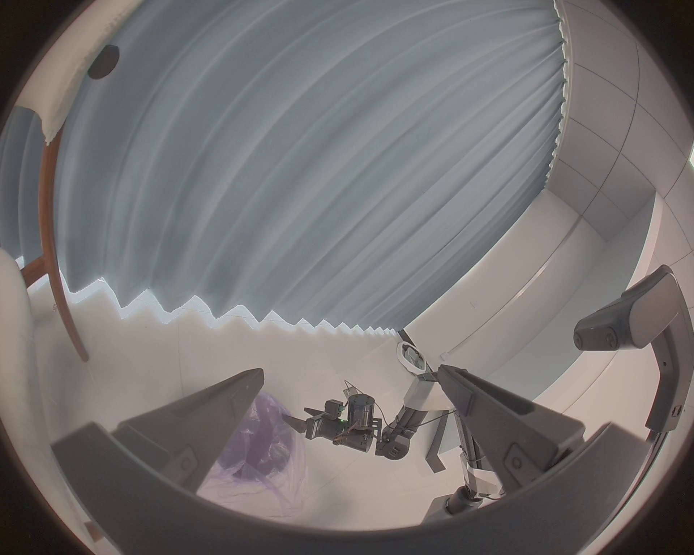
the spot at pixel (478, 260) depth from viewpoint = 183.7 centimeters
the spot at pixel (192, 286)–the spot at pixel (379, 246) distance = 78.7 centimeters
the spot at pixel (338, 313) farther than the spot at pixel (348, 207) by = 53.8 centimeters
